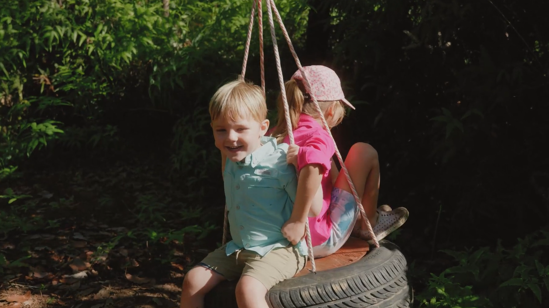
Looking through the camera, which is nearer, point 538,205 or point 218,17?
point 538,205

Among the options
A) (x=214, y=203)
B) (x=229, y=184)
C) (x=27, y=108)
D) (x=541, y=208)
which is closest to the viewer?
(x=229, y=184)

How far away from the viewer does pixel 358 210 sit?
311cm

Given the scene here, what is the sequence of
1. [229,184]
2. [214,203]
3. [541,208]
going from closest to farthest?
[229,184], [541,208], [214,203]

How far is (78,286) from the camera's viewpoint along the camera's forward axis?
4363 mm

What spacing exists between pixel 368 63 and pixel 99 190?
11.7ft

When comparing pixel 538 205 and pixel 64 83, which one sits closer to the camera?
pixel 538 205

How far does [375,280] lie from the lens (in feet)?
8.77

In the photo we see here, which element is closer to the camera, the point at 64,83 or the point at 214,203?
the point at 214,203

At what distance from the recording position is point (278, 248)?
2.70m

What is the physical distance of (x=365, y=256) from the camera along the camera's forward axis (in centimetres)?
288

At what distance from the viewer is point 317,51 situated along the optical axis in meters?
6.20

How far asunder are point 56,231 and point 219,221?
160 cm

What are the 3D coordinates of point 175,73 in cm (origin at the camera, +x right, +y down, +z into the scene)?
(-124, -102, 687)

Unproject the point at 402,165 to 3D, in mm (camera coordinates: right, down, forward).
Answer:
(1154, 108, 4926)

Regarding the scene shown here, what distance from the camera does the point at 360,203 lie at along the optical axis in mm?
2836

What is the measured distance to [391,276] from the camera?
276cm

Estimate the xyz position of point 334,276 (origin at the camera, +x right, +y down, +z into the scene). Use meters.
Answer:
(0.28, 0.58, 2.60)

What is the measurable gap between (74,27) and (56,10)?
324 mm

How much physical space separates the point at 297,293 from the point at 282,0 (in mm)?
5687

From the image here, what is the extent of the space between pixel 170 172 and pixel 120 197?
678 millimetres

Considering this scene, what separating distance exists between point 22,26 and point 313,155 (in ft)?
19.9

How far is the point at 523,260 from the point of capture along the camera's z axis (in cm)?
366
